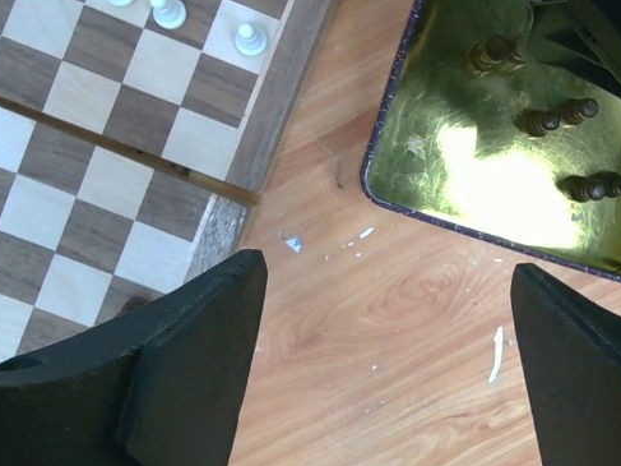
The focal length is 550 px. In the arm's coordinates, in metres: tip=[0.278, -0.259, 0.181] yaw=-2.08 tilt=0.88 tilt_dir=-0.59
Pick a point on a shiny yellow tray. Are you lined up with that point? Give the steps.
Shiny yellow tray: pixel (459, 172)
Spot straight below the gripper: (361, 231)
Offset right in the picture ~ 0.055 m
Offset up in the picture ~ 0.034 m
Picture right, in the arm's axes = (cos(yaw), sin(yaw)) = (cos(-2.08), sin(-2.08)) = (-0.487, -0.873)
Picture up, in the arm's axes = (-sin(yaw), cos(yaw)) = (0.873, -0.487)
Move = offset right * picture right + offset up * picture up = 0.055 * (-0.487, -0.873) + 0.034 * (0.873, -0.487) = (0.003, -0.065) m
Goal = tip + move = (0.278, -0.259) + (0.003, -0.065) = (0.281, -0.324) m
Length of the move = sqrt(0.003**2 + (-0.065)**2) = 0.065 m
Lined up (within 0.02 m)? 0.065 >= 0.02, so no
